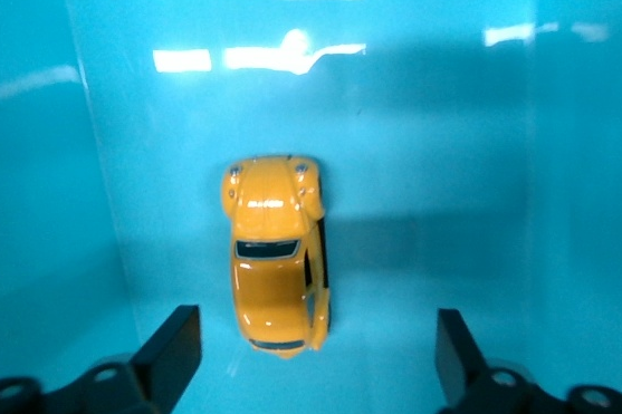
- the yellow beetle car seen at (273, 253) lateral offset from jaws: 24 mm left.
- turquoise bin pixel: (610, 124)
